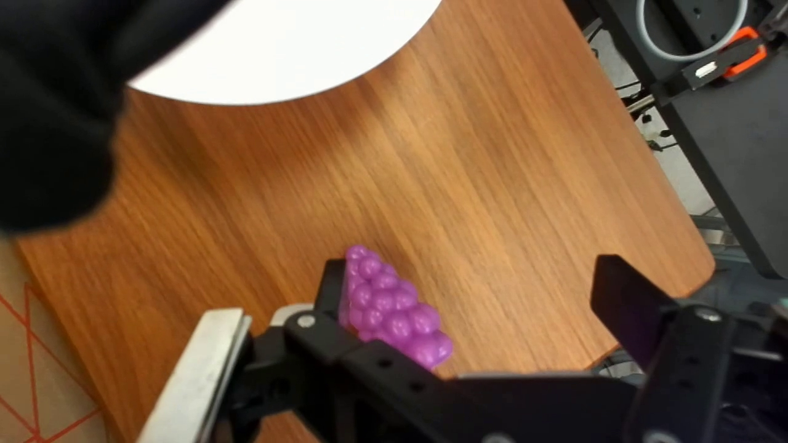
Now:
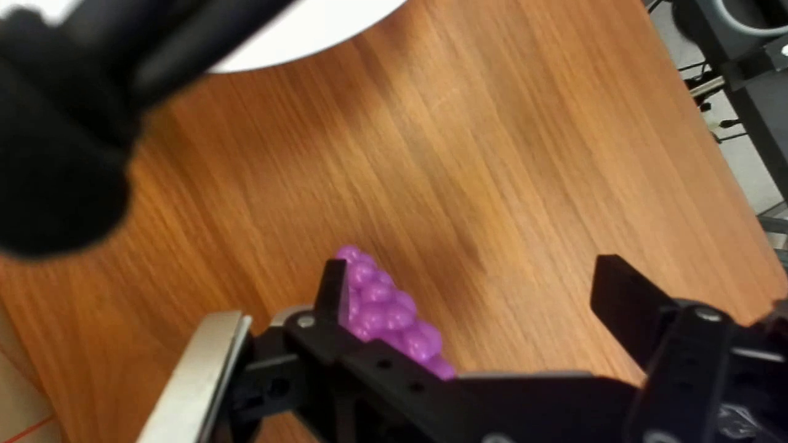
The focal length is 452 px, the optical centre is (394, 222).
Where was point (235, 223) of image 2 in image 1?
[257, 230]
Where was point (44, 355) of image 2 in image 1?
[92, 353]
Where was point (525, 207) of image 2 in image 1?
[500, 207]
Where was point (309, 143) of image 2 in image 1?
[317, 159]
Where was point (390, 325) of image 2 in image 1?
[398, 306]
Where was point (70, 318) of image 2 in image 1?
[115, 319]
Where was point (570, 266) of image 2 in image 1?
[540, 254]
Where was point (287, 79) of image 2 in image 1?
[298, 109]
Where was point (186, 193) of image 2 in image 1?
[214, 206]
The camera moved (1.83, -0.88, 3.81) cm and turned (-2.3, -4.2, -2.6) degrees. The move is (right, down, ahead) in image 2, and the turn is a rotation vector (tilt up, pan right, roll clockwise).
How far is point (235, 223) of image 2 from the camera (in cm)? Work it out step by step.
Same point in image 1: (257, 230)
Lens distortion: small
Without the rotation = (257, 230) rotated by (2.3, 4.2, 2.6) degrees = (293, 207)
Parallax in x = 293 - 235 = 58 px
Pixels from centre = 293 - 394 = -101 px
Depth = (focal length * move right - pixels from centre * move ahead) / parallax = (452 * 1.83 - (-101) * 3.81) / 58 = (827.16 - (-384.81)) / 58 = 1211.97 / 58 = 20.9 cm
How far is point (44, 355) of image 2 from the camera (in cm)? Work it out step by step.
Same point in image 1: (92, 353)
Lens distortion: small
Without the rotation = (92, 353) rotated by (2.3, 4.2, 2.6) degrees = (136, 316)
Parallax in x = 136 - 44 = 92 px
Pixels from centre = 136 - 394 = -258 px
Depth = (focal length * move right - pixels from centre * move ahead) / parallax = (452 * 1.83 - (-258) * 3.81) / 92 = (827.16 - (-982.98)) / 92 = 1810.14 / 92 = 19.7 cm
